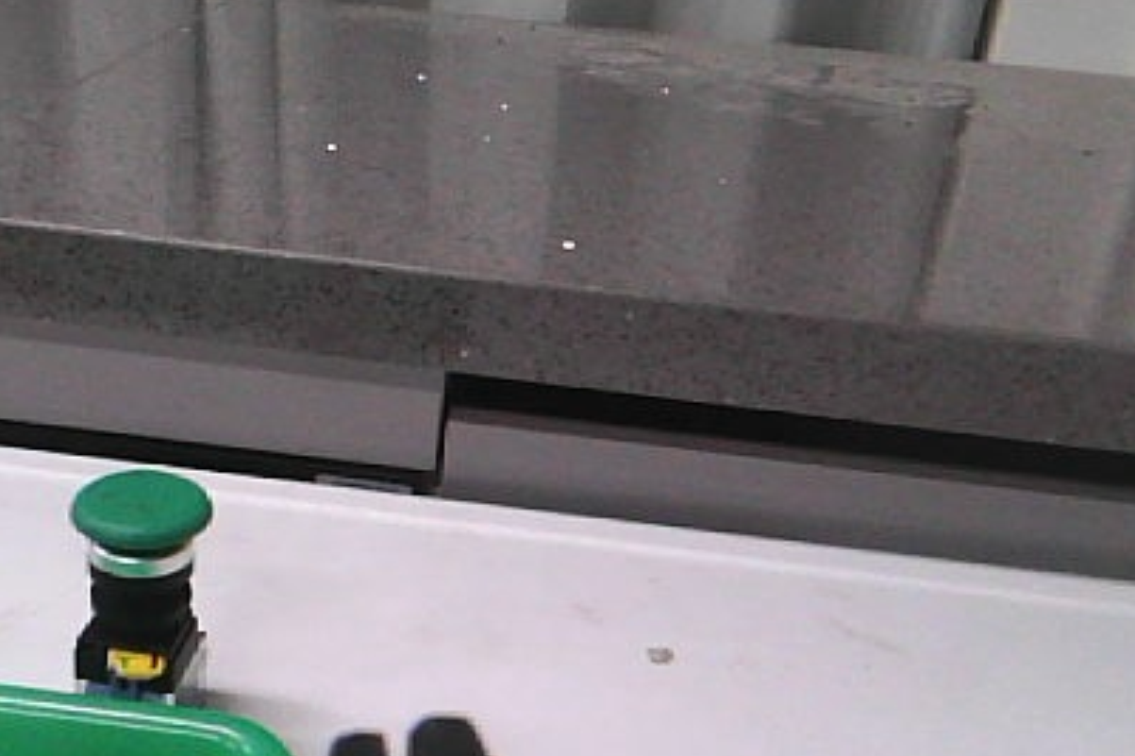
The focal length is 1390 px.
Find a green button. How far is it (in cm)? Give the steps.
Position in the image: (131, 511)
Edge pixels: (72, 512), (210, 512)
Size in pixels = 210 - 72 = 138 px
True size: about 3.7 cm
Depth = focal length * true size / size in pixels = 1390 * 3.7 / 138 = 37.3 cm
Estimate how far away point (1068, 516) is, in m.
0.54
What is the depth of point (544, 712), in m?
0.44
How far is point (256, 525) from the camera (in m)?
0.53
